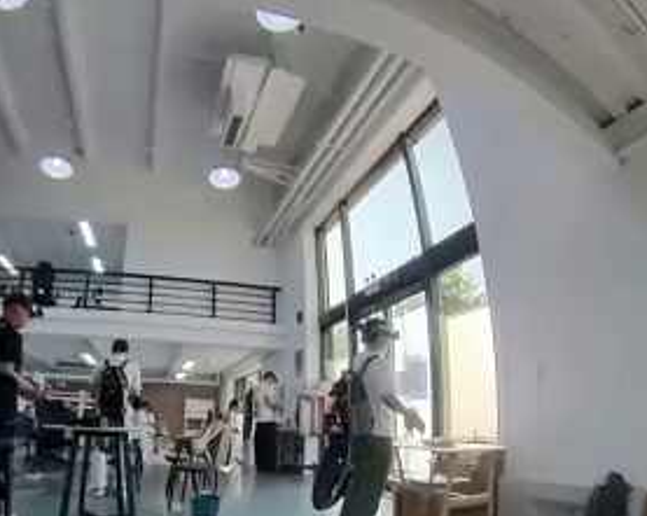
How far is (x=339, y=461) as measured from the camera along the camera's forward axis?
7.066 ft

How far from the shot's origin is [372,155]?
5613 millimetres

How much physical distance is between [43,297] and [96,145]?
3.38m

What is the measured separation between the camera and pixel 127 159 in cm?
703.5

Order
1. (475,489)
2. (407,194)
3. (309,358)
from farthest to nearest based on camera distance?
(309,358), (407,194), (475,489)

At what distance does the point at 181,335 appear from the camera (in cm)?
612.5

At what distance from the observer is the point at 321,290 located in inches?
264.35

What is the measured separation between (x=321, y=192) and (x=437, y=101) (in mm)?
2452

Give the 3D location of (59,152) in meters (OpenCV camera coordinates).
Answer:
(-5.269, -2.666, 6.381)

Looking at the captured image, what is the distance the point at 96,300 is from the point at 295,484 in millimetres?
5093

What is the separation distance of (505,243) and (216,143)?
5.64 m

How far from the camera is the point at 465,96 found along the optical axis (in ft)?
12.53

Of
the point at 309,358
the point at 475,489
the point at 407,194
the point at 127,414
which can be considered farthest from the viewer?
the point at 309,358

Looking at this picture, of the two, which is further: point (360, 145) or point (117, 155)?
point (117, 155)

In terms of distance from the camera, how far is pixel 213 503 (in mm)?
1959

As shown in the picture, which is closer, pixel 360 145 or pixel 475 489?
pixel 475 489

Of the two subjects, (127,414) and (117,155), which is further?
(117,155)

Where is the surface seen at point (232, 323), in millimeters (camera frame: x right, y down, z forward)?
(-1718, 1223, 6690)

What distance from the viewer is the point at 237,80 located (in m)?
5.00

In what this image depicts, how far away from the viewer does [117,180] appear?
6.93m

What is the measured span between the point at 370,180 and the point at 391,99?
1.28 metres

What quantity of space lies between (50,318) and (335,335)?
5.18 m

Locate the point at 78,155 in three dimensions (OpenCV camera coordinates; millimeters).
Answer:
(-4920, -2569, 6583)
